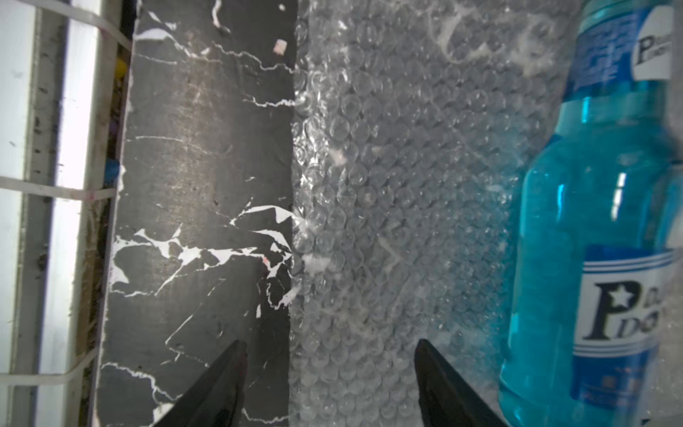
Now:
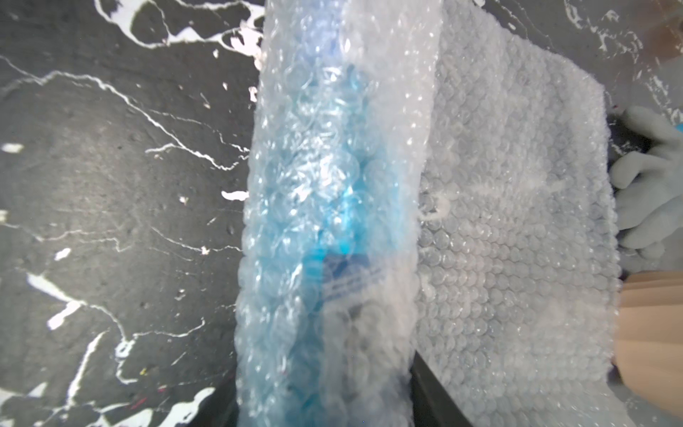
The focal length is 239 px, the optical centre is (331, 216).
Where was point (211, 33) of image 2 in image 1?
[499, 45]
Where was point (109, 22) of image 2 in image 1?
[437, 45]
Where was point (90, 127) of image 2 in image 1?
[419, 132]
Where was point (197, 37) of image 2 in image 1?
[490, 50]
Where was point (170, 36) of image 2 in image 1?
[472, 52]
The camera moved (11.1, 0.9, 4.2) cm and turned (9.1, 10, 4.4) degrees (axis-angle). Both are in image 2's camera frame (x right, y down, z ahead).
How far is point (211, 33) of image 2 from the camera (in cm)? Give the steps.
Match in image 1: (499, 45)
Lens distortion: small, but non-square pixels can throw off triangulation
Depth ≈ 10.6 cm
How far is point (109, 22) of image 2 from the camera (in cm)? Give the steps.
Match in image 1: (437, 45)
Lens distortion: small, but non-square pixels can throw off triangulation
Depth ≈ 9.3 cm
